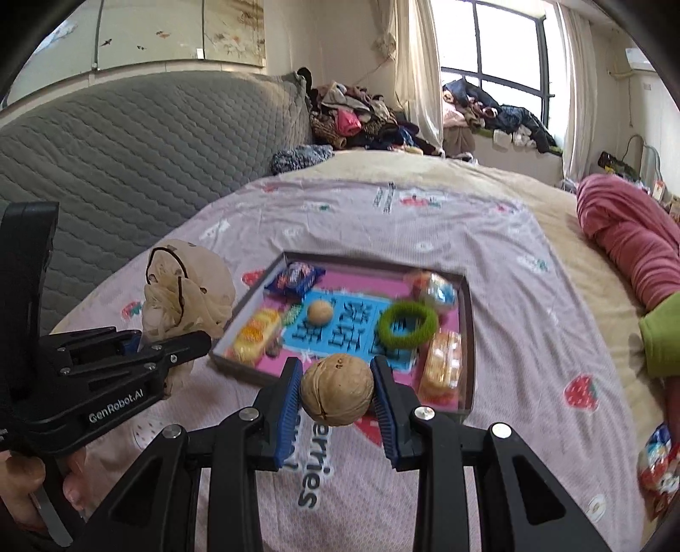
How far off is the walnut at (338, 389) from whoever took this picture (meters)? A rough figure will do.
0.10 meters
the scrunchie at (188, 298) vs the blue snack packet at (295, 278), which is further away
The blue snack packet
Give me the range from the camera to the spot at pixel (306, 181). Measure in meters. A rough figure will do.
0.82 meters
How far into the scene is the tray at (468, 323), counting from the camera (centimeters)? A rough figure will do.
30 centimeters
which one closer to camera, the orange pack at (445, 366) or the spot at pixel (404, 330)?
The orange pack at (445, 366)
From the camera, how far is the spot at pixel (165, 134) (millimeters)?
579 millimeters
